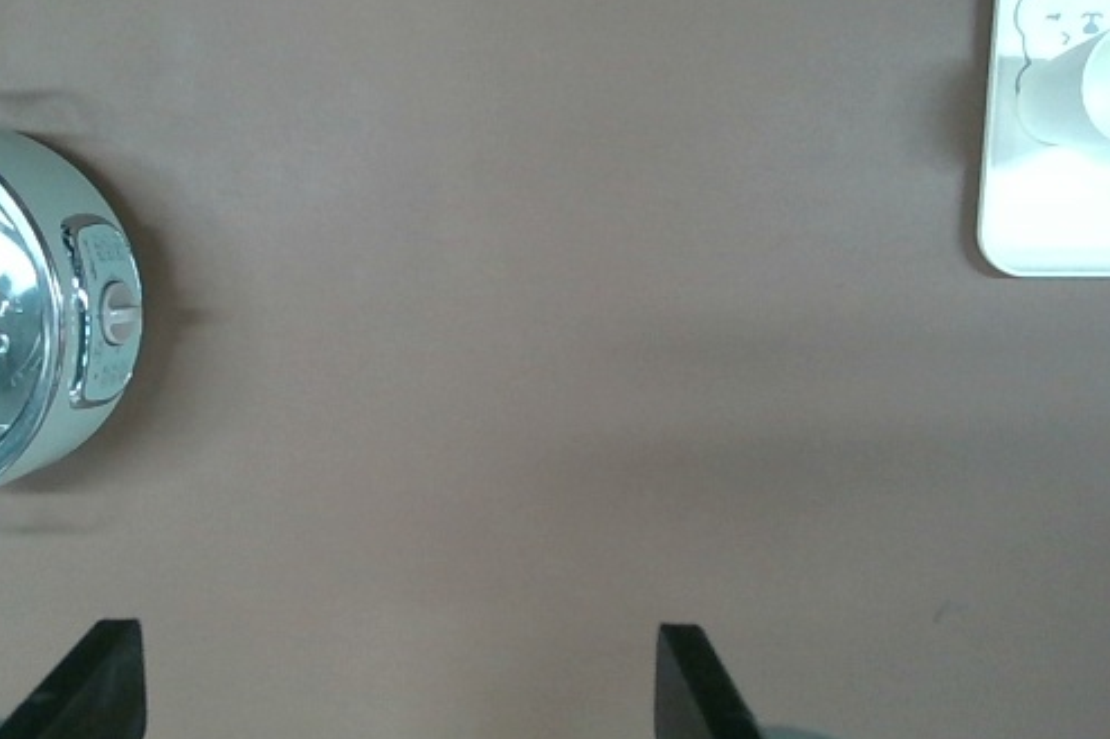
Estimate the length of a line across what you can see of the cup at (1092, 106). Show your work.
Physical size ≈ 6.8 cm
Edges: (1092, 41), (1092, 149)
Apparent size = 149 − 41 = 108 px
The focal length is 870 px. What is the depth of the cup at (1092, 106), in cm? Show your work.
Depth = focal length × physical size ÷ apparent size = 870 × 6.8 ÷ 108 = 54.8 cm
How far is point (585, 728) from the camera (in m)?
0.66
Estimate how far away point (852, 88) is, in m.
0.60
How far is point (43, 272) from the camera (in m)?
0.50
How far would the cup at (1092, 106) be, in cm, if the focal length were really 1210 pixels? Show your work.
Depth = focal length × physical size ÷ apparent size = 1210 × 6.8 ÷ 108 = 76.2 cm
